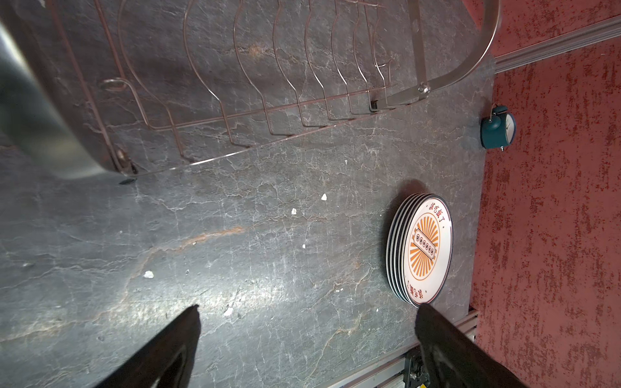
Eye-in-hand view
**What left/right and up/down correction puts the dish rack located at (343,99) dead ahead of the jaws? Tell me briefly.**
Roughly 5.2 centimeters right and 6.1 centimeters up.

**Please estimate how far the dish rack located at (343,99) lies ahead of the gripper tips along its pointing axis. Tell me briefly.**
Around 25.5 centimeters forward.

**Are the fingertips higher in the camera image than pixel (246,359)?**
Yes.

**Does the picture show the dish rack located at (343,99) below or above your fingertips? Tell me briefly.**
In the picture, the dish rack located at (343,99) is above the fingertips.

